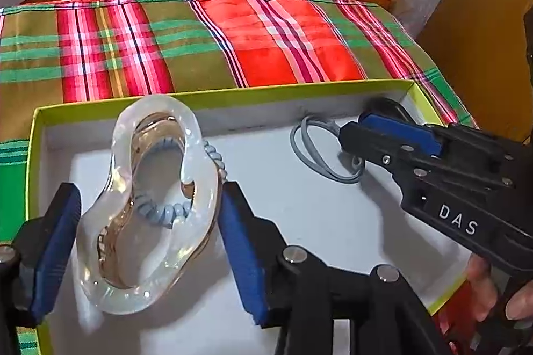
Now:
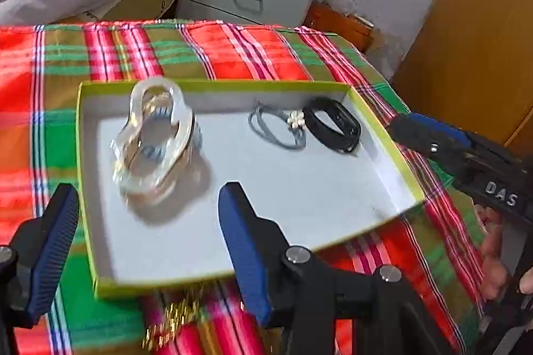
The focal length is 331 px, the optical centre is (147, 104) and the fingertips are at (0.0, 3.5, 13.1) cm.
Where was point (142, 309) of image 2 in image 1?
out of view
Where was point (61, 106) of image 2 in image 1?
[16, 136]
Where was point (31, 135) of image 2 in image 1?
out of view
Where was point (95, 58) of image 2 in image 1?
[70, 53]
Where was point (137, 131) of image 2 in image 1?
[123, 199]
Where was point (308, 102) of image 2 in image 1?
[364, 105]
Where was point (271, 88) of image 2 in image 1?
[321, 92]
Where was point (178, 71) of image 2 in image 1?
[190, 68]
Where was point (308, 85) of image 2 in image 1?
[365, 84]
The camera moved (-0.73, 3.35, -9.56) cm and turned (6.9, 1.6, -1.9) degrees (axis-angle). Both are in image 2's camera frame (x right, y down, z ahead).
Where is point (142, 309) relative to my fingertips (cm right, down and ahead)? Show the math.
In image 1: out of view, so can't triangulate
Depth by eye ≈ 16.2 cm
Right of the camera ≈ -0.2 cm
Down from the camera ≈ 11.6 cm
Offset = (right, down, depth) − fingertips = (-0.2, 11.6, 16.2) − (0.0, 3.5, 13.1) = (-0.2, 8.1, 3.1) cm
Between the fingers? no
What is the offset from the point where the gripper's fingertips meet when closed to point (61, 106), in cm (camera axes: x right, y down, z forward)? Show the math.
In image 1: (16, 136)
Lens distortion: small
With the camera's turn undone = (16, 136) rotated by (-6.9, -1.6, 1.9) degrees = (1, 173)
Shift in y = 173 − 106 = 67 px
Pixels from centre = 173 − 104 = 69 px
Depth = (focal length × move down − pixels from centre × move ahead) / shift = (331 × 3.35 − 69 × (-9.56)) / 67 = (1108.85 − (-659.64)) / 67 = 1768.49 / 67 = 26.4 cm
Right of the camera ≈ -7.0 cm
Down from the camera ≈ 0.1 cm
Offset = (right, down, depth) − fingertips = (-7.0, 0.1, 26.4) − (0.0, 3.5, 13.1) = (-7.0, -3.4, 13.3) cm
Between the fingers? no
